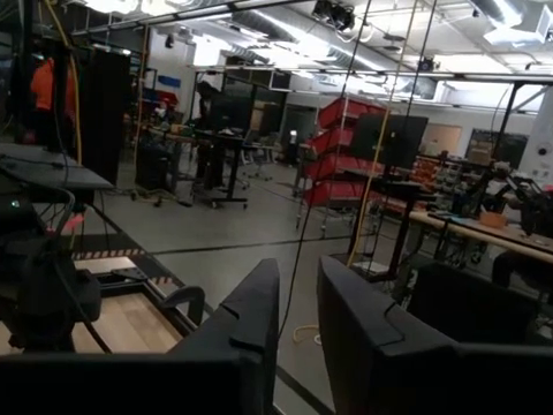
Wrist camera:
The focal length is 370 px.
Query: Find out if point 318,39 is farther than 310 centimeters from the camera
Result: yes
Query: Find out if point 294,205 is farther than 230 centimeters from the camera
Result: yes
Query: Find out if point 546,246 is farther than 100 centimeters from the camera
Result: yes
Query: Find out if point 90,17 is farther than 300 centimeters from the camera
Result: yes
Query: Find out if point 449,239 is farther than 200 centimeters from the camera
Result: yes
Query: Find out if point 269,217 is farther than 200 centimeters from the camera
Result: yes
